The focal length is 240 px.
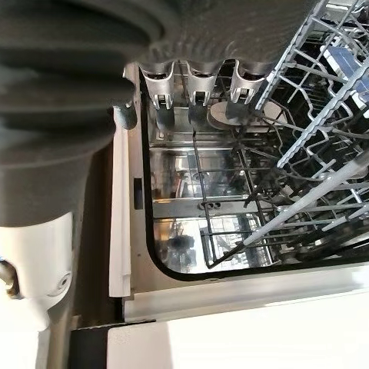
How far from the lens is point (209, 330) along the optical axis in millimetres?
145

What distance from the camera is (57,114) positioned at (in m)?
0.049

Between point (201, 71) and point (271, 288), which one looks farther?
point (271, 288)

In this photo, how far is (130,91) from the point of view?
0.064m

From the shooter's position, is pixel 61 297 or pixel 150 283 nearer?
pixel 61 297

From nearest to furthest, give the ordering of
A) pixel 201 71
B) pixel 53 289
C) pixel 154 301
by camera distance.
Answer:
pixel 53 289, pixel 201 71, pixel 154 301

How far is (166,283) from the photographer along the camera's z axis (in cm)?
21.6

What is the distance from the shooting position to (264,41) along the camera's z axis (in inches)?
3.43

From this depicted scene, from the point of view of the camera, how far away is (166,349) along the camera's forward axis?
13.6 cm

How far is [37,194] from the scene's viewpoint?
0.177 feet

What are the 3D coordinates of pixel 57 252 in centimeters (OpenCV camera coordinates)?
(-3.6, 1.9, 6.7)

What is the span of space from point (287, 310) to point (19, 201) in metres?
0.166

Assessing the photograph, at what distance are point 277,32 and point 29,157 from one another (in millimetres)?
83

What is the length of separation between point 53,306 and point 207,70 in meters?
0.129

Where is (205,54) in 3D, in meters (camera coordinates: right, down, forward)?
(0.007, -0.044, 0.087)

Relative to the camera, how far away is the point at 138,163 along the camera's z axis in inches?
10.98

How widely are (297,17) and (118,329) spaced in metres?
0.166
